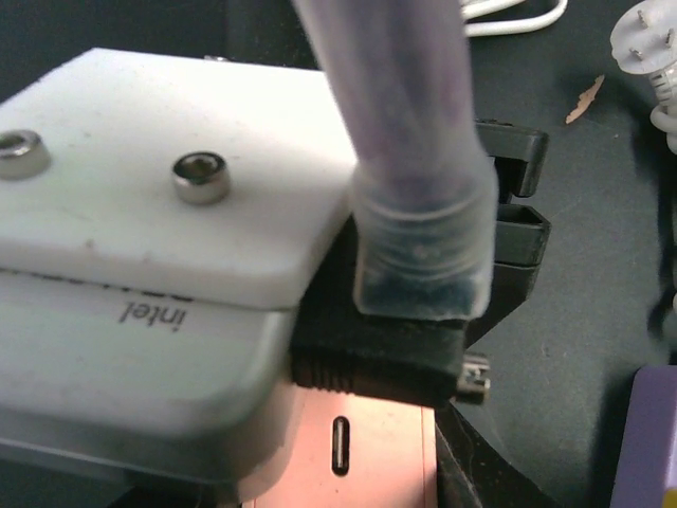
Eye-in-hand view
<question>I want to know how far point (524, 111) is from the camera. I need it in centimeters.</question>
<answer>That's 24.3 cm.</answer>
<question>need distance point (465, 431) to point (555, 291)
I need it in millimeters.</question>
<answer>They're about 166 mm apart.</answer>
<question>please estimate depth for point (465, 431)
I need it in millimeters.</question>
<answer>The depth is 73 mm.</answer>
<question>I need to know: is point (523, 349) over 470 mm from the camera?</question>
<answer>No.</answer>
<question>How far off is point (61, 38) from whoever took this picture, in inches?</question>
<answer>The camera is 10.8 in from point (61, 38).</answer>
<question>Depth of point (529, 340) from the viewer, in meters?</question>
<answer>Maybe 0.206 m.</answer>
